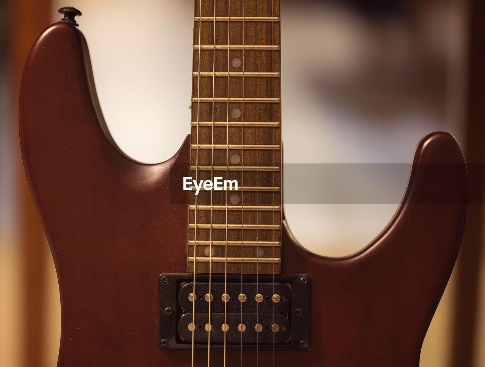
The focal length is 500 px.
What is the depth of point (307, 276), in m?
0.302
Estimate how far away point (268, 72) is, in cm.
31.4
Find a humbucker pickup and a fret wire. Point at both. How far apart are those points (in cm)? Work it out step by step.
Humbucker pickup: at (234, 311), depth ≈ 30.0 cm
Fret wire: at (236, 259), depth ≈ 30.4 cm
Gap across the image ≈ 3.1 cm
Depth gap = 30.4 - 30.0 = 0.4 cm
Straight-line distance = √(gap across the image² + depth gap²) = √(3.1² + 0.4²) = 3.1 cm
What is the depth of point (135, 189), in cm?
30.5
